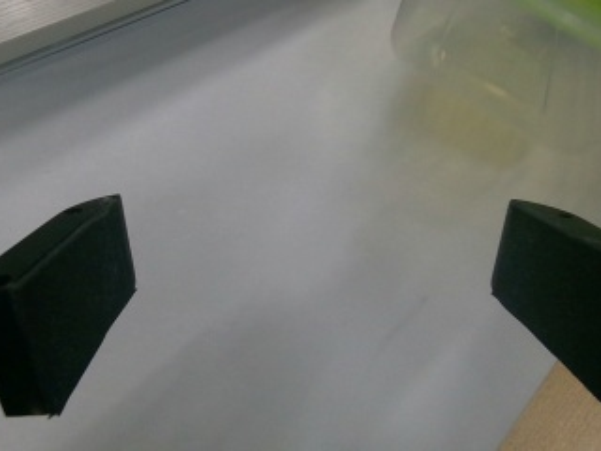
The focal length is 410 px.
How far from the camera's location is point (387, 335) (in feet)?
0.47

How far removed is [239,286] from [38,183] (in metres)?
0.09

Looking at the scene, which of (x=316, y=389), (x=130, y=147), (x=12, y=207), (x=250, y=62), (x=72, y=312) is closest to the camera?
(x=72, y=312)

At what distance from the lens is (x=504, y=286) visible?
0.10 m

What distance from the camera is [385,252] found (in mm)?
161

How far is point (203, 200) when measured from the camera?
0.17 meters

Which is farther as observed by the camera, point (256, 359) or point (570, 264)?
point (256, 359)

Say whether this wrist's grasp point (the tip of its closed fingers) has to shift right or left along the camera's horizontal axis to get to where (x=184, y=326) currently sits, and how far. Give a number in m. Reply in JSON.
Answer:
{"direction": "left", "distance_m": 0.045}

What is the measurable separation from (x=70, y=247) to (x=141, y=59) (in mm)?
168

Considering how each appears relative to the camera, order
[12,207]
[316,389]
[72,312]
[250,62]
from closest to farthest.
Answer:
1. [72,312]
2. [316,389]
3. [12,207]
4. [250,62]

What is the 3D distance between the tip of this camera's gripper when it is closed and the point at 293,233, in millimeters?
50

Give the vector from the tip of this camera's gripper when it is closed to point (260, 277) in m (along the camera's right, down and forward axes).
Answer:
(-0.021, 0.017, 0.038)

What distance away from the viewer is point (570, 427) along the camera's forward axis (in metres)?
0.13

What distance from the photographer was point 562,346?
8.4 centimetres

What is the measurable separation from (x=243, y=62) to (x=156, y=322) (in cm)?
14.2

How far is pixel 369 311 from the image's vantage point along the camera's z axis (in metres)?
0.15

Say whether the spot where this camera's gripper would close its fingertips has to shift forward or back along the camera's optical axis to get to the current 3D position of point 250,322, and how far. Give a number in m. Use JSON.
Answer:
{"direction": "forward", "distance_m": 0.028}

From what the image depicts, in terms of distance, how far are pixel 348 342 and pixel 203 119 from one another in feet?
0.39

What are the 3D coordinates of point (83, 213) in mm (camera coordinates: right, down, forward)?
(-44, -2, 81)

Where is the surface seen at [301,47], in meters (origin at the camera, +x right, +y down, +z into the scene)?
(0.000, -0.097, 0.224)

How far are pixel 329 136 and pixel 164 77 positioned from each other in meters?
0.09

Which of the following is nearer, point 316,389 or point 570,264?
point 570,264

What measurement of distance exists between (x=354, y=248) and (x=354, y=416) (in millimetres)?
60

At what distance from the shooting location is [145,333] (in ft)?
0.44

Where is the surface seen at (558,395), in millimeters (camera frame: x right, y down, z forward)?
(86, 57, 138)

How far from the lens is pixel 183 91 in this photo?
0.647 feet

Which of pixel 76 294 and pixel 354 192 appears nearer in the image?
pixel 76 294
